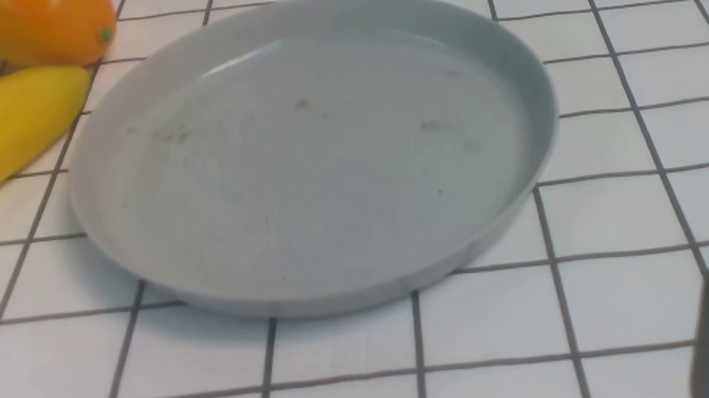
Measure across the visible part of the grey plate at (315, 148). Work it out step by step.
True size: about 18.9 cm
Edges: (71, 195), (557, 118)
Size in pixels = sqrt((557 - 71)^2 + (195 - 118)^2) = 492 px
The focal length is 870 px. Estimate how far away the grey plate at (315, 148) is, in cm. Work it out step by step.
Depth = focal length * true size / size in pixels = 870 * 18.9 / 492 = 33.4 cm
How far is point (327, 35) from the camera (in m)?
0.417
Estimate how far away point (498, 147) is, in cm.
35.0
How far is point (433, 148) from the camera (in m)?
0.353
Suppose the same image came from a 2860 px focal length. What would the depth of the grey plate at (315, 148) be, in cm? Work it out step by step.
Depth = focal length * true size / size in pixels = 2860 * 18.9 / 492 = 109.9 cm
